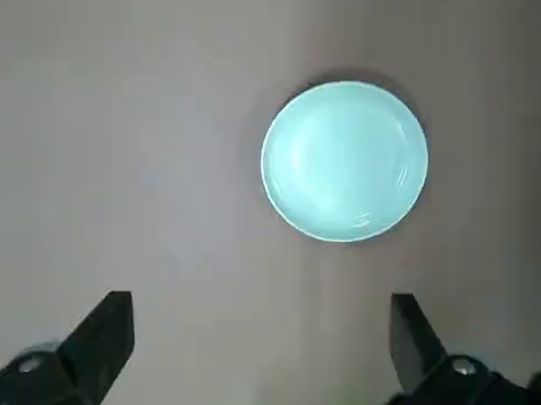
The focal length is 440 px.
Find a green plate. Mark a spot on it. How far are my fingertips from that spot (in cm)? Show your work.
Where the fingertips would meet: pixel (264, 299), depth ≈ 15.6 cm
Green plate: pixel (345, 148), depth ≈ 54.2 cm
Forward = object depth − fingertip depth = 54.2 − 15.6 = 38.6 cm
Right of the fingertips ≈ 7.9 cm
Down from the fingertips ≈ -6.2 cm
Distance = √(forward² + right² + down²) = √(38.6² + 7.9² + (-6.2)²) = 39.9 cm
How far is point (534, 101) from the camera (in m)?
0.52
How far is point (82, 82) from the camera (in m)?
0.52
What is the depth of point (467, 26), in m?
0.51
